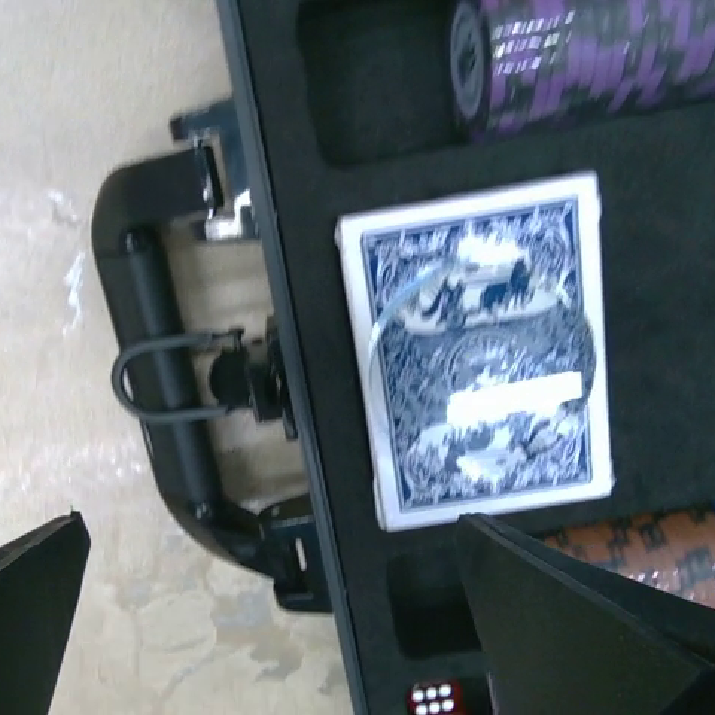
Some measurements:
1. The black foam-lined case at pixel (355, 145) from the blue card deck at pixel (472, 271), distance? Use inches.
around 2.0 inches
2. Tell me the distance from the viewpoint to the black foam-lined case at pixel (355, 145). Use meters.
around 0.181 meters
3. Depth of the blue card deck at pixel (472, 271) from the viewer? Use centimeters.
around 16.4 centimeters
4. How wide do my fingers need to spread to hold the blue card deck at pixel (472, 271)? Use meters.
around 0.065 meters
